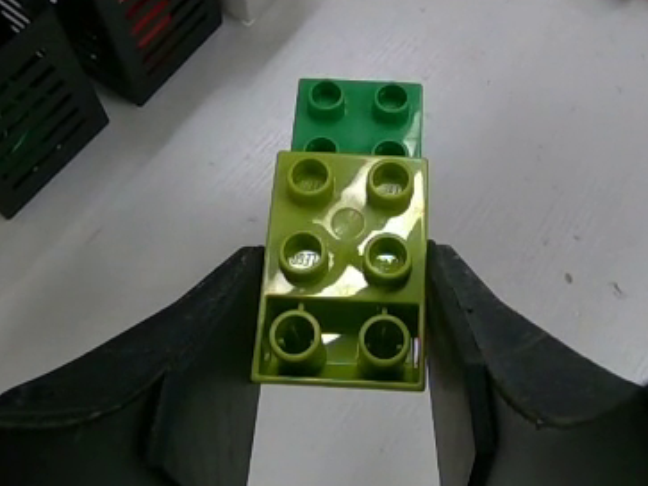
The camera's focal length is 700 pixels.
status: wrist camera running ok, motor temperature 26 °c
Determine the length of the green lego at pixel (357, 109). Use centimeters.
around 2.8 centimeters
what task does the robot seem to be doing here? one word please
stacking
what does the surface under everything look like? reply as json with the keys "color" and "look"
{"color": "whitish grey", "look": "flat with a few small marks"}
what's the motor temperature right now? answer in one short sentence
the motor temperature is 26 °c.
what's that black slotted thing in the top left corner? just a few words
black plastic baskets
